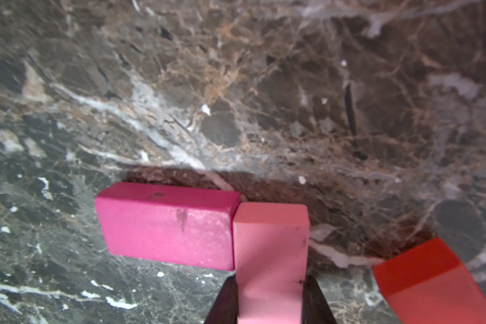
The pink block at x=164, y=223 — how wide is it in reality? No need to be exact.
3 centimetres
